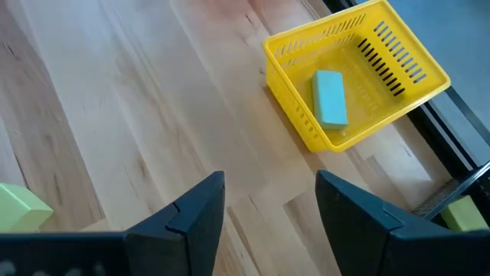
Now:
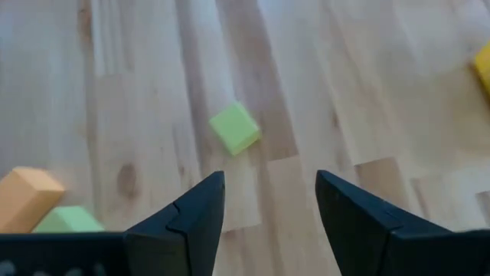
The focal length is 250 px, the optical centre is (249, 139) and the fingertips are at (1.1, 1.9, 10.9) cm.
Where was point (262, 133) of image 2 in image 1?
[59, 204]
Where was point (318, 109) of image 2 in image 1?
[122, 161]
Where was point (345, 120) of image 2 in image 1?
[154, 167]
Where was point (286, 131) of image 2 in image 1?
[89, 194]
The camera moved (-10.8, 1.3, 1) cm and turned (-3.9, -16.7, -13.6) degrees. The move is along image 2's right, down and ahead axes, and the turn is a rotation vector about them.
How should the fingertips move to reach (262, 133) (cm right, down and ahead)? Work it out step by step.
Match in image 1: (59, 204)
Lens distortion: small
Without the rotation = (59, 204) rotated by (3.9, 16.7, 13.6) degrees = (150, 147)
Parallax in x = 150 − 262 = -112 px
Pixels from centre = 150 − 249 = -99 px
Depth = (focal length × move right − pixels from centre × move ahead) / parallax = (250 × (-10.8) − (-99) × 1) / (-112) = (-2700 − (-99)) / (-112) = -2601 / (-112) = 23.2 cm
Right of the camera = (x − centre x) × depth / focal length = (262 − 249) × 23.2 / 250 = 1.2 cm
Down from the camera = (y − centre y) × depth / focal length = (133 − 139) × 23.2 / 250 = -0.6 cm
Offset = (right, down, depth) − fingertips = (1.2, -0.6, 23.2) − (1.1, 1.9, 10.9) = (0.1, -2.5, 12.3) cm
Would the fingertips close on that exact spot? no
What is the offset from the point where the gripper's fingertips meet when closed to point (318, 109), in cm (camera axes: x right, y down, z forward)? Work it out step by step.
Match in image 1: (122, 161)
Lens distortion: small
Without the rotation = (122, 161) rotated by (3.9, 16.7, 13.6) degrees = (204, 123)
Parallax in x = 204 − 318 = -114 px
Pixels from centre = 204 − 249 = -45 px
Depth = (focal length × move right − pixels from centre × move ahead) / parallax = (250 × (-10.8) − (-45) × 1) / (-114) = (-2700 − (-45)) / (-114) = -2655 / (-114) = 23.3 cm
Right of the camera = (x − centre x) × depth / focal length = (318 − 249) × 23.3 / 250 = 6.4 cm
Down from the camera = (y − centre y) × depth / focal length = (109 − 139) × 23.3 / 250 = -2.8 cm
Offset = (right, down, depth) − fingertips = (6.4, -2.8, 23.3) − (1.1, 1.9, 10.9) = (5.3, -4.7, 12.4) cm
Would the fingertips close on that exact spot? no
